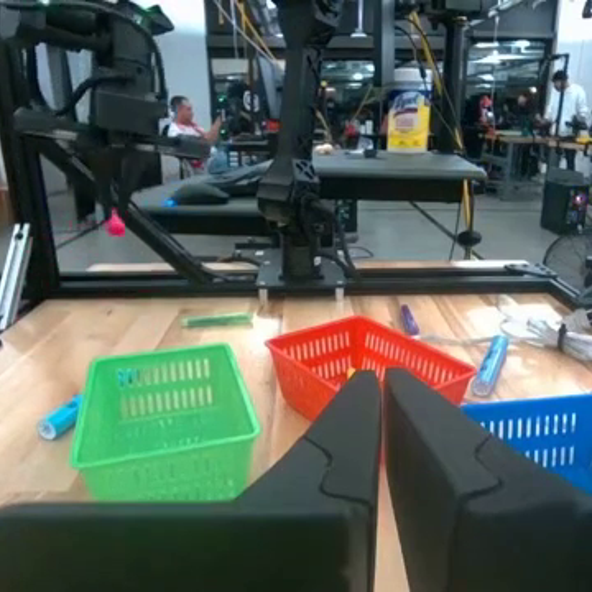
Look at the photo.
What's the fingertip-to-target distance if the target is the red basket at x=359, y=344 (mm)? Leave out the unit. 414
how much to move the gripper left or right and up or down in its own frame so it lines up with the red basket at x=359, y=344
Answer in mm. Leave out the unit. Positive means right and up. [17, -168]
